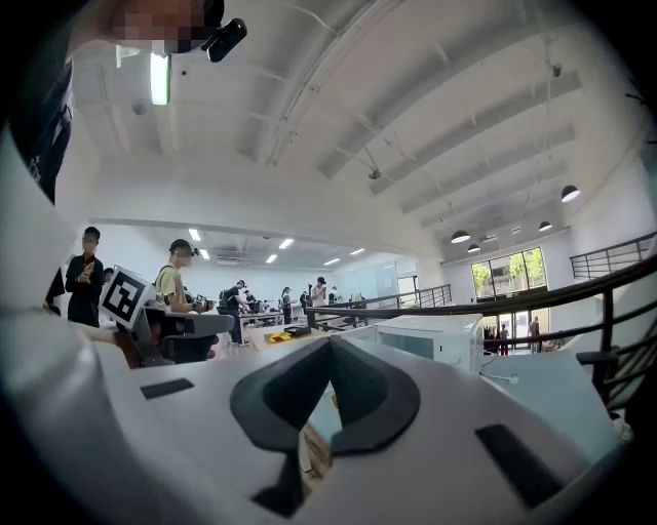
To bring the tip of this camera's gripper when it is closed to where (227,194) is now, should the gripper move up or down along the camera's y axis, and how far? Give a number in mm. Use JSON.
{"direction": "up", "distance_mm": 1156}

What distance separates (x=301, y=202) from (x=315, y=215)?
1.226 ft

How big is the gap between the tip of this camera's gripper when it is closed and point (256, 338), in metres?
1.90

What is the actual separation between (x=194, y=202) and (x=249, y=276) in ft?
14.85

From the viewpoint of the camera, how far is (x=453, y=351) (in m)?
0.39

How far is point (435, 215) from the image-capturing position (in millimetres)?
5119

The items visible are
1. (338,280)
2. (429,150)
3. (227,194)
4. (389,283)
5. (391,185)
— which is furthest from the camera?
(338,280)

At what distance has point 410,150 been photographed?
2.73 metres

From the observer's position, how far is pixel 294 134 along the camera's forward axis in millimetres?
1892

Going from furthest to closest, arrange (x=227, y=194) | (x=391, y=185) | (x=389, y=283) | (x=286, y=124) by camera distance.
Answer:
(x=389, y=283) → (x=391, y=185) → (x=227, y=194) → (x=286, y=124)

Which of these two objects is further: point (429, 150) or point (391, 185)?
point (391, 185)

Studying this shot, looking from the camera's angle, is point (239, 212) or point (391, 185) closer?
point (239, 212)

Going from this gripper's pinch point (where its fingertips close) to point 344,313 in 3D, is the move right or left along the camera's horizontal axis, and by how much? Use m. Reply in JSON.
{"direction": "right", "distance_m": 0.173}

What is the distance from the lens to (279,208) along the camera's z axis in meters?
2.51

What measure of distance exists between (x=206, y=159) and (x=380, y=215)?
424.5 centimetres

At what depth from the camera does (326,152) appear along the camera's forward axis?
2.67 m

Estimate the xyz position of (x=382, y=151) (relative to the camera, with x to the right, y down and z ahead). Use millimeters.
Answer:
(1127, -2440, 2797)

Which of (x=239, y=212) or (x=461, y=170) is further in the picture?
(x=461, y=170)

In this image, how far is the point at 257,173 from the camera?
7.804 ft

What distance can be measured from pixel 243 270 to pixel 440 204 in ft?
25.98

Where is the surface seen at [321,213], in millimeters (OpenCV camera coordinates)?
(-160, -1025, 3017)

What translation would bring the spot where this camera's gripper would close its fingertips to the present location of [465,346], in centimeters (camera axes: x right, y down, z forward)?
(43.2, 20.2, 25.3)

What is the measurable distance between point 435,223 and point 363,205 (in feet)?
11.27

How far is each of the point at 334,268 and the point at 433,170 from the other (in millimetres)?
4975

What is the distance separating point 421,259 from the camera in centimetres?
548.4

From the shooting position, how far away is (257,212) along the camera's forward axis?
2266mm

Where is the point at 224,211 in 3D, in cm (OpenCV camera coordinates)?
(-156.4, -78.8, 197.7)
